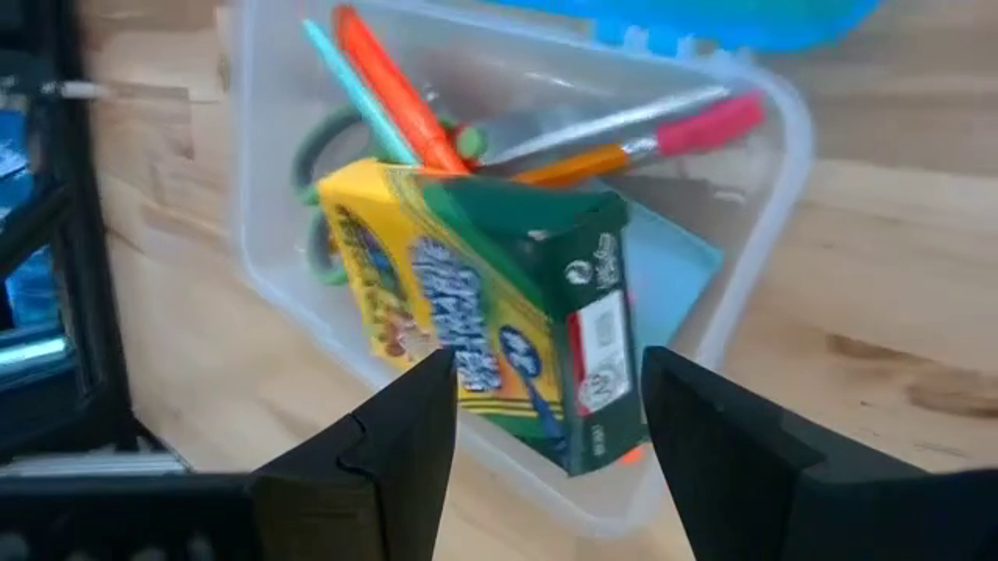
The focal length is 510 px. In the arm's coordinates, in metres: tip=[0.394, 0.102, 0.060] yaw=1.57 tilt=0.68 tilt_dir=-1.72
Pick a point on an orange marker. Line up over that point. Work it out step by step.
Orange marker: pixel (398, 97)
Where the gripper would land: (581, 354)
Offset right in the picture ~ -0.084 m
Offset up in the picture ~ 0.062 m
Picture right, in the arm's axes = (cos(yaw), sin(yaw)) = (cos(1.57), sin(1.57)) = (0.001, 1.000)
Picture up, in the arm's axes = (-sin(yaw), cos(yaw)) = (-1.000, 0.001)
Move = offset right * picture right + offset up * picture up = -0.084 * (0.001, 1.000) + 0.062 * (-1.000, 0.001) = (-0.062, -0.084) m
Target = tip + move = (0.394, 0.102) + (-0.062, -0.084) = (0.332, 0.018) m
Distance to move = sqrt((-0.062)**2 + (-0.084)**2) = 0.104 m
Lined up before moving (within 0.02 m)? 0.104 >= 0.02, so no
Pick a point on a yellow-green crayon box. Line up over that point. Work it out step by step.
Yellow-green crayon box: pixel (499, 320)
Where the gripper would land: (581, 354)
Offset right in the picture ~ -0.020 m
Offset up in the picture ~ 0.005 m
Picture right, in the arm's axes = (cos(yaw), sin(yaw)) = (cos(1.57), sin(1.57)) = (0.001, 1.000)
Picture up, in the arm's axes = (-sin(yaw), cos(yaw)) = (-1.000, 0.001)
Move = offset right * picture right + offset up * picture up = -0.020 * (0.001, 1.000) + 0.005 * (-1.000, 0.001) = (-0.005, -0.020) m
Target = tip + move = (0.394, 0.102) + (-0.005, -0.020) = (0.389, 0.082) m
Distance to move = sqrt((-0.005)**2 + (-0.020)**2) = 0.021 m
Lined up before moving (within 0.02 m)? 0.021 >= 0.02, so no
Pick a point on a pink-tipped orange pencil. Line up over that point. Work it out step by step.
Pink-tipped orange pencil: pixel (655, 141)
Where the gripper would land: (581, 354)
Offset right in the picture ~ -0.008 m (measured parallel to the ground, though from here the point appears right of the landing spot)
Offset up in the picture ~ 0.048 m
Picture right, in the arm's axes = (cos(yaw), sin(yaw)) = (cos(1.57), sin(1.57)) = (0.001, 1.000)
Picture up, in the arm's axes = (-sin(yaw), cos(yaw)) = (-1.000, 0.001)
Move = offset right * picture right + offset up * picture up = -0.008 * (0.001, 1.000) + 0.048 * (-1.000, 0.001) = (-0.048, -0.008) m
Target = tip + move = (0.394, 0.102) + (-0.048, -0.008) = (0.346, 0.094) m
Distance to move = sqrt((-0.048)**2 + (-0.008)**2) = 0.049 m
Lined up before moving (within 0.02 m)? 0.049 >= 0.02, so no
